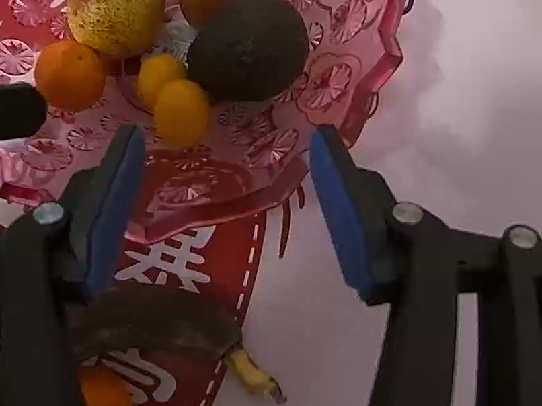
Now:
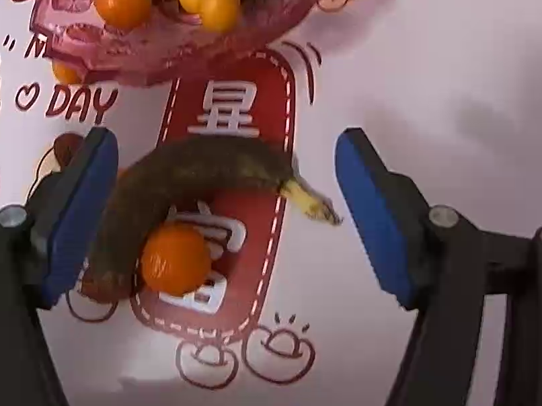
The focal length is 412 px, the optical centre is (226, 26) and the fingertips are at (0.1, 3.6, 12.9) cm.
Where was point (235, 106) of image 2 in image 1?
[186, 240]
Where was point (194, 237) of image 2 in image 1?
[116, 382]
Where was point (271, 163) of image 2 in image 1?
[215, 331]
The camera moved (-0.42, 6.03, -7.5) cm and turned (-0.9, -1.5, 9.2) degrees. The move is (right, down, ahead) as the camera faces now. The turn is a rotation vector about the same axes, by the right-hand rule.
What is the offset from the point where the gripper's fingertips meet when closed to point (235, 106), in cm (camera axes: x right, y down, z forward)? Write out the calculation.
Match in image 1: (186, 240)
Lens distortion: too large to triangulate
Depth: about 28.2 cm
Right of the camera = (x - centre x) * depth / focal length = (235 - 226) * 28.2 / 412 = 0.6 cm
Down from the camera = (y - centre y) * depth / focal length = (106 - 26) * 28.2 / 412 = 5.5 cm
Offset = (right, down, depth) - fingertips = (0.6, 5.5, 28.2) - (0.1, 3.6, 12.9) = (0.5, 1.9, 15.3) cm
Between the fingers? no
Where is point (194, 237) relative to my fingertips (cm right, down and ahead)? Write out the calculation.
Match in image 1: (116, 382)
Lens distortion: too large to triangulate
Depth: about 21.0 cm
Right of the camera: about -1.8 cm
Down from the camera: about 11.9 cm
Offset = (right, down, depth) - fingertips = (-1.8, 11.9, 21.0) - (0.1, 3.6, 12.9) = (-1.9, 8.3, 8.1) cm
Between the fingers? no
